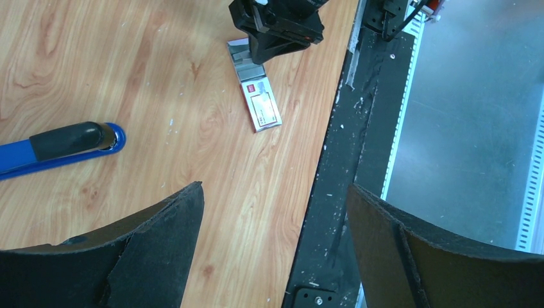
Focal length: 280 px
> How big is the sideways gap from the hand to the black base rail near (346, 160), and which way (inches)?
Roughly 4 in right for the black base rail near (346, 160).
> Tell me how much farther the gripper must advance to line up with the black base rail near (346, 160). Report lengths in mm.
Roughly 184 mm ahead of the tips.
